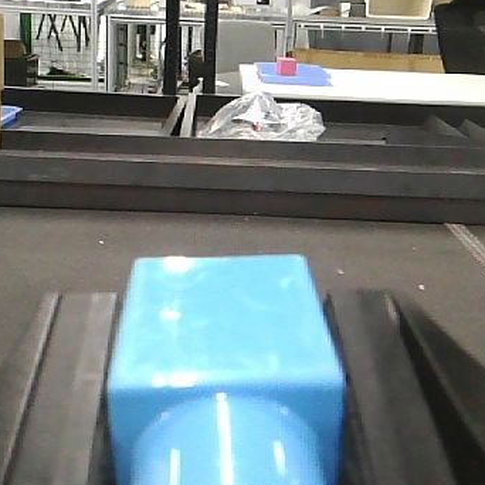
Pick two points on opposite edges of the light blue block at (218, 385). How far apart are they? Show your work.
True span ~ 2.8 cm
Edge pixels: (107, 385), (345, 385)
Span in pixels = 345 - 107 = 238 px
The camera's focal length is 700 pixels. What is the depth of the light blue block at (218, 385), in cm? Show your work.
Distance from the camera = focal length * true span / span in pixels = 700 * 2.8 / 238 = 8.2 cm
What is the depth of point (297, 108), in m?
1.743
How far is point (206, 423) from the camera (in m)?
0.079
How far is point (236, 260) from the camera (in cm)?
10.9
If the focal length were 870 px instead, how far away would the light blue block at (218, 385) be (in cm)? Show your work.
Distance from the camera = focal length * true span / span in pixels = 870 * 2.8 / 238 = 10.2 cm
